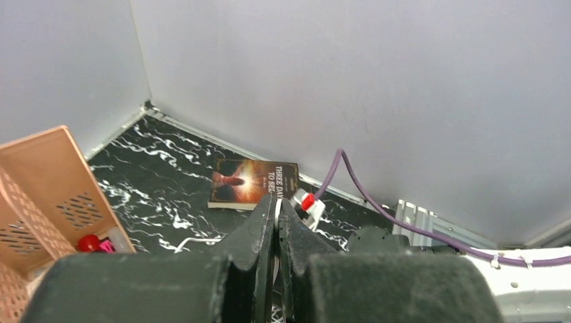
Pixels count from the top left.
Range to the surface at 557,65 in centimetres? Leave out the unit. 41.4
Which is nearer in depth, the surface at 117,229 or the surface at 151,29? surface at 117,229
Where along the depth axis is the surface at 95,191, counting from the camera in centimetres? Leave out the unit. 48.6
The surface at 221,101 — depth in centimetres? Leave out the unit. 72.8
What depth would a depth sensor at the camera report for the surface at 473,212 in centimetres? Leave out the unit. 65.7
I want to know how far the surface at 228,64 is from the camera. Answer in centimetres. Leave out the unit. 64.5
